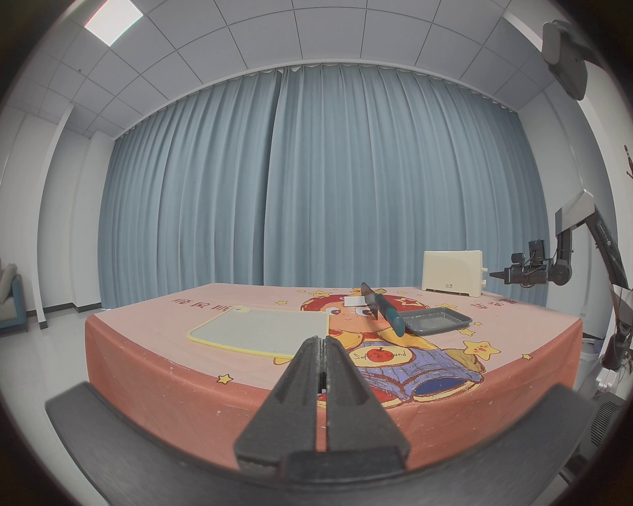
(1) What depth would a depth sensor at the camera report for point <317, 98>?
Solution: about 48.4in
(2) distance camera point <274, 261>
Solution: about 47.8in
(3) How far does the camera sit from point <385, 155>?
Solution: about 46.3in
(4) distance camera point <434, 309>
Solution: about 14.2in
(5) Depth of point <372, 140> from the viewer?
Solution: about 45.9in
